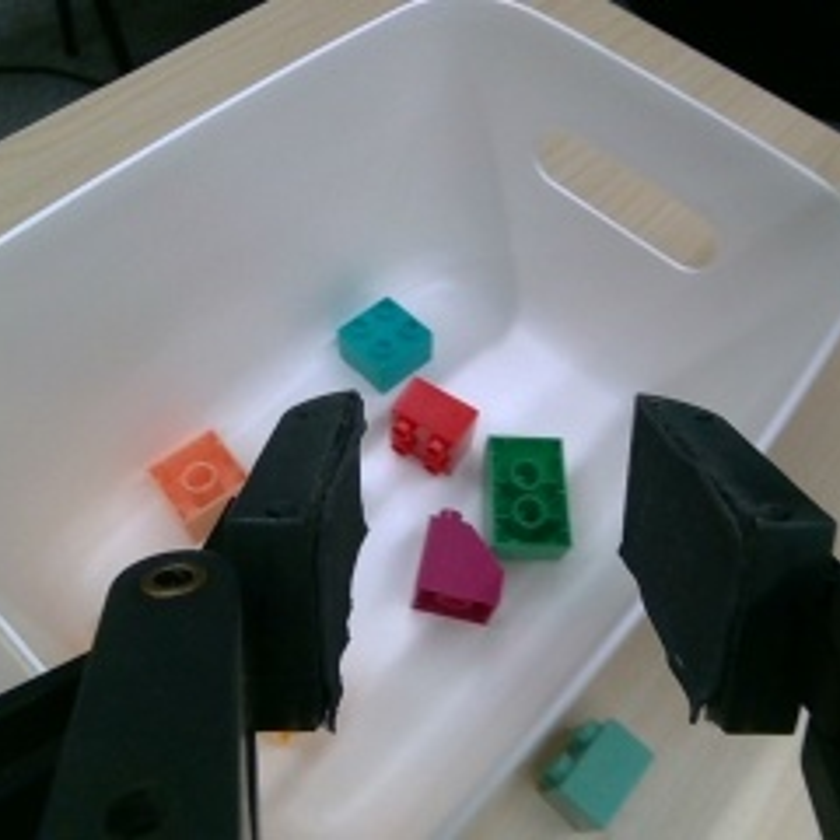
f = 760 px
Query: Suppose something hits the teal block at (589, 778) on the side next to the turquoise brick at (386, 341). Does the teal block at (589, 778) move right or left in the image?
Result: right
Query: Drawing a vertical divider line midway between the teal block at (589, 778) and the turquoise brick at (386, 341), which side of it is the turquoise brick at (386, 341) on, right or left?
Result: left
